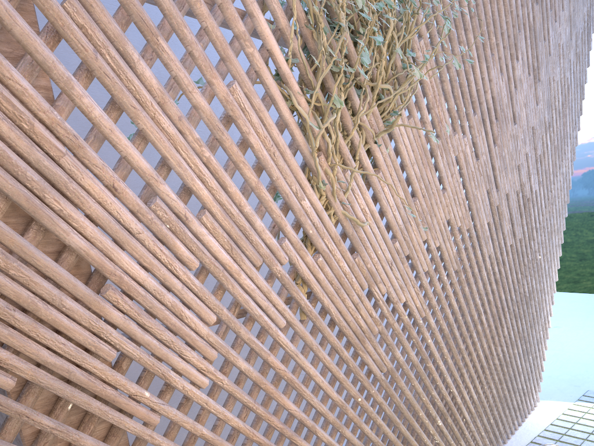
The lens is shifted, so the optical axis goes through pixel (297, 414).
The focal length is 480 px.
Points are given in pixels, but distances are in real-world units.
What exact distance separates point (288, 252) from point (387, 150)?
687 mm

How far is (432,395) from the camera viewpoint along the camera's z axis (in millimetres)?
2666

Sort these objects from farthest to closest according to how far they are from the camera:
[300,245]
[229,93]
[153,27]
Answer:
1. [300,245]
2. [229,93]
3. [153,27]

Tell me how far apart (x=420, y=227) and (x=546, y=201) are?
222 cm

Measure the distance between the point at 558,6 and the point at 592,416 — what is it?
3.28m

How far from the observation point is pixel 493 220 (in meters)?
2.91

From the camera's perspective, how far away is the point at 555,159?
12.1 feet

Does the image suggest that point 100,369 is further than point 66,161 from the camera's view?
Yes

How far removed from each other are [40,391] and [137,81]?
690mm

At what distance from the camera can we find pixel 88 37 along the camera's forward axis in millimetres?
925

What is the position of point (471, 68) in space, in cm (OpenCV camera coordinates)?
(83, -165, 228)

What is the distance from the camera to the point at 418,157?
2.00 metres

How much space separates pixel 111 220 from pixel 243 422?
68 centimetres

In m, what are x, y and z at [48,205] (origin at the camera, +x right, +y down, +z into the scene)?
(-0.49, -0.41, 0.94)

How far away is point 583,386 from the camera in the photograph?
5.39 metres

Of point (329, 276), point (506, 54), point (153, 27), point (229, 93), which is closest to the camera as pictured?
point (153, 27)

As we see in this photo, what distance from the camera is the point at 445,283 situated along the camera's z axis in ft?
8.15

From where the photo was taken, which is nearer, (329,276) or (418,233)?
(329,276)

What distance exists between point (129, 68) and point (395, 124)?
95 centimetres

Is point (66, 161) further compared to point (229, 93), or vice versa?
point (229, 93)

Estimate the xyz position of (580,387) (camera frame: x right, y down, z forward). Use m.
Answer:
(3.19, -0.32, 5.38)

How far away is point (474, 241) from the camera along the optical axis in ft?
8.83

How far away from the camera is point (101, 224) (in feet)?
3.32
